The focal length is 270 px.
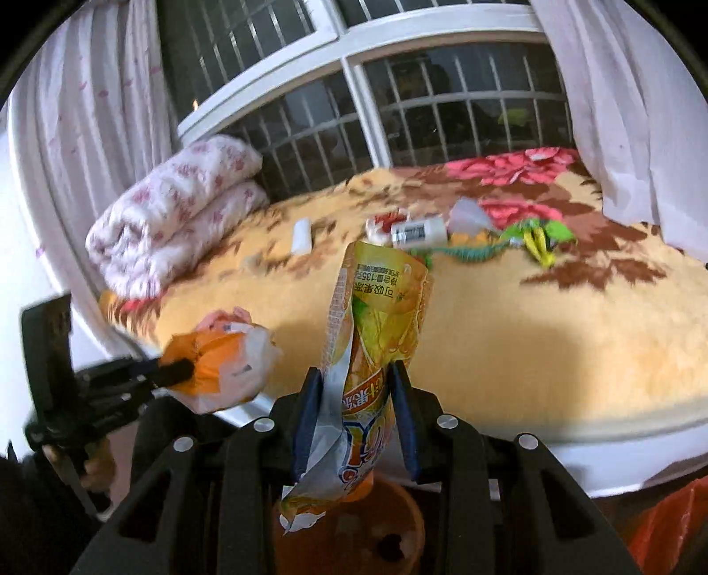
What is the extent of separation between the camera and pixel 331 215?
613 millimetres

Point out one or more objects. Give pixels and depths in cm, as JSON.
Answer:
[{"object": "yellow juice pouch", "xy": [376, 319], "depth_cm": 10.2}]

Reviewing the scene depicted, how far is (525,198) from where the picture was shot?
0.432m

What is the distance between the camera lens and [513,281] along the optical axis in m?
0.247

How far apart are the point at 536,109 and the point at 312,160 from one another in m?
0.830

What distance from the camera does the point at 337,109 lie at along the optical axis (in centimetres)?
76.8

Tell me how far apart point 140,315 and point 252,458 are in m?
0.629

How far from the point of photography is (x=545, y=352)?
0.166m

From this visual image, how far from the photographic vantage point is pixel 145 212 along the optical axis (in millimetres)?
500

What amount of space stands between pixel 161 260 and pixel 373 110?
0.708 metres

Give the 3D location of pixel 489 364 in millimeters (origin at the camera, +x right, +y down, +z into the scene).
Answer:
(97, 42, 181)

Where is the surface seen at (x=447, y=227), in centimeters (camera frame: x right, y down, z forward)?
(12.4, -11.0, 35.0)

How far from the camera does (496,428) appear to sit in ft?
0.545

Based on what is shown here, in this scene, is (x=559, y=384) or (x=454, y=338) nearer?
(x=559, y=384)

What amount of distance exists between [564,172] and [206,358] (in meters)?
0.762

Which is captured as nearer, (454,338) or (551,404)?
(551,404)

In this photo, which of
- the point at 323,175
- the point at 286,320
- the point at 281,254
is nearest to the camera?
the point at 286,320

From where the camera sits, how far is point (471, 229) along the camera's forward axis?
335 millimetres
